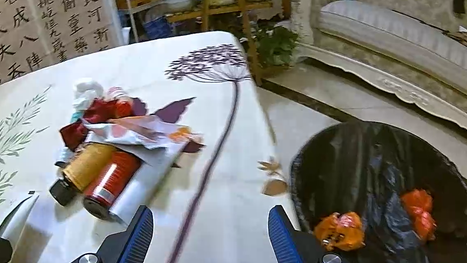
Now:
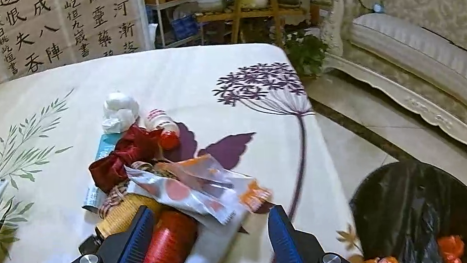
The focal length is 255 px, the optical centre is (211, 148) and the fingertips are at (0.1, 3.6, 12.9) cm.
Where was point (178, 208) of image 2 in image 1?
[119, 144]
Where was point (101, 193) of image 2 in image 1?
[69, 152]
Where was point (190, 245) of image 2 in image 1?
[131, 174]
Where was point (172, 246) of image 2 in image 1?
[118, 175]
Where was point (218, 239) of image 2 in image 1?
[155, 171]
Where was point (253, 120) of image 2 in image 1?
[195, 89]
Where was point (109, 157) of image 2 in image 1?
[76, 122]
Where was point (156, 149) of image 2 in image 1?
[114, 116]
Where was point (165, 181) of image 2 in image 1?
[111, 126]
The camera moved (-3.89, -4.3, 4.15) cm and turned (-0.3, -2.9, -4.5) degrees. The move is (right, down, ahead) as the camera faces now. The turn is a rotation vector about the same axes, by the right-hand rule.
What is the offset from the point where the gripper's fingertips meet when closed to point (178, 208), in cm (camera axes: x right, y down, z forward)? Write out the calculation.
Same point in image 1: (119, 144)
Lens distortion: small
Corrected for the turn = (119, 144) rotated by (0.3, 2.9, 4.5) degrees = (134, 136)
Shift in y = 136 - 208 = -72 px
Pixels from centre = 136 - 148 = -12 px
Depth = (focal length * move down - pixels from centre * move ahead) / shift = (255 * (-4.3) - (-12) * 4.15) / (-72) = (-1096.5 - (-49.8)) / (-72) = -1046.7 / (-72) = 14.5 cm
Right of the camera = (x - centre x) * depth / focal length = (178 - 211) * 14.5 / 255 = -1.9 cm
Down from the camera = (y - centre y) * depth / focal length = (208 - 148) * 14.5 / 255 = 3.4 cm
From the fingertips = (right, down, depth) - fingertips = (-1.9, 3.4, 14.5) - (0.1, 3.6, 12.9) = (-2.0, -0.2, 1.6) cm
Would closing now pinch that exact spot? no
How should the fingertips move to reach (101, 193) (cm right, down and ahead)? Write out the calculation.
Same point in image 1: (69, 152)
Lens distortion: too large to triangulate
Estimated depth ≈ 18.5 cm
Right of the camera ≈ -8.7 cm
Down from the camera ≈ 3.5 cm
From the fingertips = (right, down, depth) - fingertips = (-8.7, 3.5, 18.5) - (0.1, 3.6, 12.9) = (-8.8, -0.1, 5.6) cm
Would closing now pinch that exact spot? no
